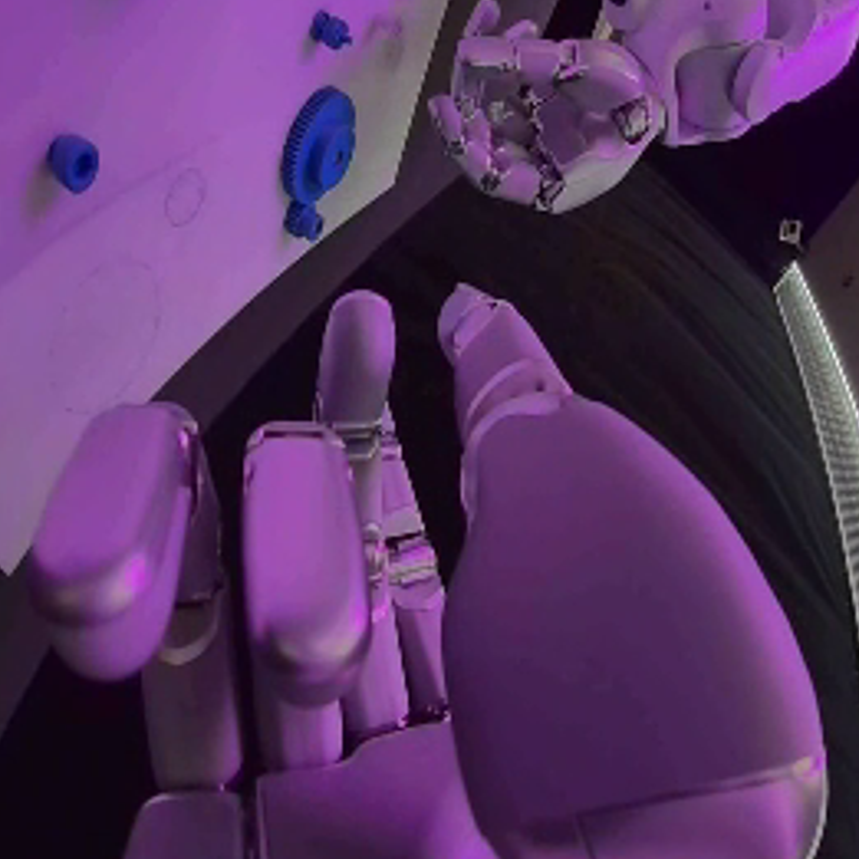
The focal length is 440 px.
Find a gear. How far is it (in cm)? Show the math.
Position in the image: (320, 143)
Opposite edges: (299, 206), (338, 90)
Size in the image = √((338 - 299)² + (206 - 90)²) = 122 px
Real size ≈ 6.1 cm
Depth = focal length × real size / size in the image = 440 × 6.1 / 122 = 22.0 cm
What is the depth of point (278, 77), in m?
0.179
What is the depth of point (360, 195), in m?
0.350
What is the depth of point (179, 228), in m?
0.171
